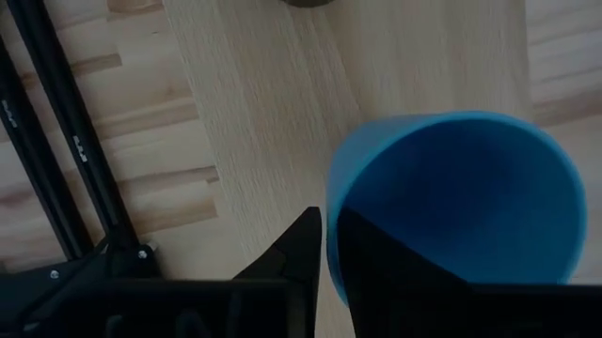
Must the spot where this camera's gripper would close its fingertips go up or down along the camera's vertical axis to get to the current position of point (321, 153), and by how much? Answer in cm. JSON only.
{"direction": "up", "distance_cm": 3.0}

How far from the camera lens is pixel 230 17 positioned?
0.537 feet

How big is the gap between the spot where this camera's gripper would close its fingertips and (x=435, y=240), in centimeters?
5.9

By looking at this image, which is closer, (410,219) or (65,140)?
(410,219)

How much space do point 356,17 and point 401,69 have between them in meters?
0.038

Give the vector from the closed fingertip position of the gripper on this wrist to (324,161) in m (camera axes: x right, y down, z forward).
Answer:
(0.003, -0.025, 0.075)

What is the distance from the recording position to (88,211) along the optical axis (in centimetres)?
34.9

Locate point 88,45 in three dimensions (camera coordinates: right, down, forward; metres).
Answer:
(-0.217, -0.128, 0.304)

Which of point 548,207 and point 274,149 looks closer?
point 548,207

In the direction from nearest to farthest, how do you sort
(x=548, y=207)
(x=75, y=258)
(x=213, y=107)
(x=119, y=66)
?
(x=548, y=207)
(x=213, y=107)
(x=119, y=66)
(x=75, y=258)

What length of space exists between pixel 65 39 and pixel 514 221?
0.401m

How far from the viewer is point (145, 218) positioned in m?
0.352

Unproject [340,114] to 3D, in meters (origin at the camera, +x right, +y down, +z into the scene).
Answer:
(0.021, -0.034, 0.177)

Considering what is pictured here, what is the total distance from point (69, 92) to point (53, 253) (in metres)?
0.193

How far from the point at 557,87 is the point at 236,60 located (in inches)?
13.32

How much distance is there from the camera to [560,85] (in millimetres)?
315

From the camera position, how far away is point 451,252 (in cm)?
13.0

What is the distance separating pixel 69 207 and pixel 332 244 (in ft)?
1.216

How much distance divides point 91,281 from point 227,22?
13.02 inches

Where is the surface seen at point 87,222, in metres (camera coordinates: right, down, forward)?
(-0.252, 0.058, 0.352)

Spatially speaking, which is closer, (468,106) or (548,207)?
(548,207)

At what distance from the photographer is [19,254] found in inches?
14.08

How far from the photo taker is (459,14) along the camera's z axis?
165mm

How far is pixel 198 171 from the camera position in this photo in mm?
337

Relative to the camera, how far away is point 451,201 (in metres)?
0.141

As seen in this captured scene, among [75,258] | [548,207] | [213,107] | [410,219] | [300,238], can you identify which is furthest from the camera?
[75,258]

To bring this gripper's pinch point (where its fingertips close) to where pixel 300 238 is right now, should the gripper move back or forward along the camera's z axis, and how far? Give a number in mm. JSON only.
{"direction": "back", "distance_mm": 31}
